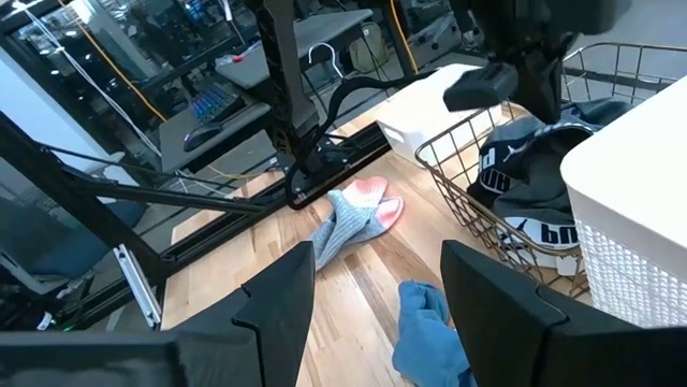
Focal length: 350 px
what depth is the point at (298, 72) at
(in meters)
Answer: 0.553
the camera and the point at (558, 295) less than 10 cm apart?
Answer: yep
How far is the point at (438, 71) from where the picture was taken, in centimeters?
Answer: 68.9
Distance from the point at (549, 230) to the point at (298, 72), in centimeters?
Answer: 41.7
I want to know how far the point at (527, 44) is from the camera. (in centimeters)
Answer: 29.0
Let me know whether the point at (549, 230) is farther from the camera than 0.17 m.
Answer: yep
